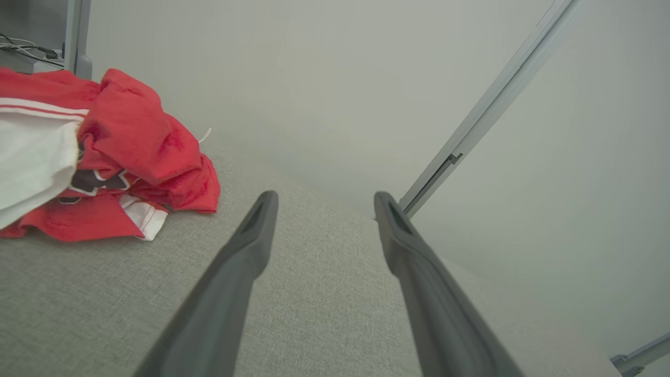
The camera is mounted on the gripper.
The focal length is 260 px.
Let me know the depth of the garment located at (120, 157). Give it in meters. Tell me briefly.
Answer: Estimated at 0.185 m.
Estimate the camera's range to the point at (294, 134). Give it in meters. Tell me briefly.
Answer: Looks like 0.697 m.
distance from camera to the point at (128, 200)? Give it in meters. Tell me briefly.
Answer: Roughly 0.227 m.
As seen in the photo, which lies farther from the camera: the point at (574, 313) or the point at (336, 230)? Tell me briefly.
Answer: It would be the point at (574, 313).
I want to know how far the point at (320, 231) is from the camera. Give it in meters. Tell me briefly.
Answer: The camera is 0.352 m from the point at (320, 231).
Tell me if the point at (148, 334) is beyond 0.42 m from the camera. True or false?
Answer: false
